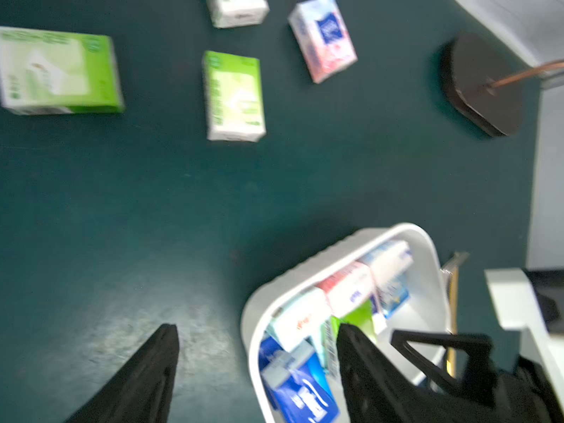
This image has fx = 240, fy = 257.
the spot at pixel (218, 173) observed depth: 24.0 cm
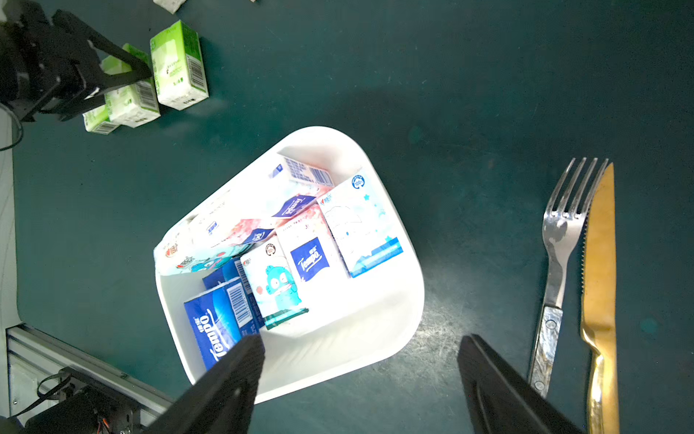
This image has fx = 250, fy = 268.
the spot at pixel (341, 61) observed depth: 24.4 cm
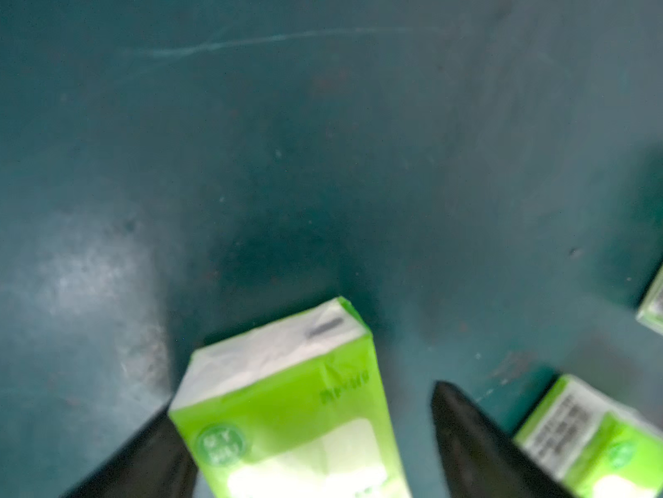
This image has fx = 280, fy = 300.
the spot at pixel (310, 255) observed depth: 8.9 cm
